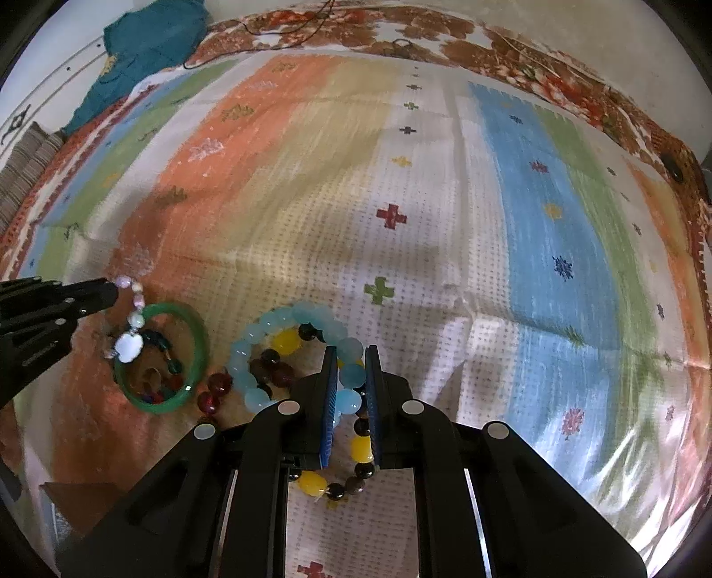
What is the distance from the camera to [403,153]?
204 millimetres

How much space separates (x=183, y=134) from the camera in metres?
0.229

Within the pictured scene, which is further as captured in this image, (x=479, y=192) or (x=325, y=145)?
(x=325, y=145)

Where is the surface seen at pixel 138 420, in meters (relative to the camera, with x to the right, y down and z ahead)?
(-0.141, 0.084, 0.120)

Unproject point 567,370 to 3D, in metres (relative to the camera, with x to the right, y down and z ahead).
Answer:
(0.136, 0.051, 0.131)

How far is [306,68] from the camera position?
0.291 m

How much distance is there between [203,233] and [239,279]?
53 mm

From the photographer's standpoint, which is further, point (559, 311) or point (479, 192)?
point (479, 192)

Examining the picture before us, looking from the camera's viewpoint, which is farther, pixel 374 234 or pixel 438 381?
pixel 374 234

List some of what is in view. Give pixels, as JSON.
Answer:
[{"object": "yellow-and-dark bead bracelet", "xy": [311, 482]}, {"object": "bangle", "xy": [200, 351]}, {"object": "pastel bracelet", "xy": [133, 318]}, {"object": "light blue bead bracelet", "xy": [285, 320]}, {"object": "red bead bracelet", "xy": [218, 384]}]

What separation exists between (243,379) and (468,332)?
12.0cm

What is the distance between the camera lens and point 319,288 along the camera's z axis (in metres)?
0.154

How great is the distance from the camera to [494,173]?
201mm

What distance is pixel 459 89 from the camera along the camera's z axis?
0.282 meters

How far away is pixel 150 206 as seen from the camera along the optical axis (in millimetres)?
187

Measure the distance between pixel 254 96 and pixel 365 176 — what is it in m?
0.211

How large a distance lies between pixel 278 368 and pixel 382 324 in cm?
5.9

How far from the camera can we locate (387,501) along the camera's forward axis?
10.6cm
